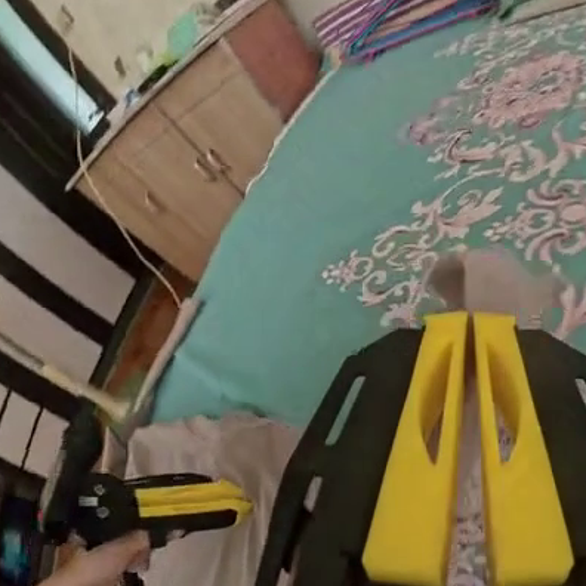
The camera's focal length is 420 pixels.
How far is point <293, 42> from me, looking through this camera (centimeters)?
128.7
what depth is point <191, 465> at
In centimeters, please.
54.9
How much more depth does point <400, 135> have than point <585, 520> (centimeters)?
65.2
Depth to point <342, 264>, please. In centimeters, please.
57.5
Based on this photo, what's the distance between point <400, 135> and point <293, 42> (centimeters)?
82.5
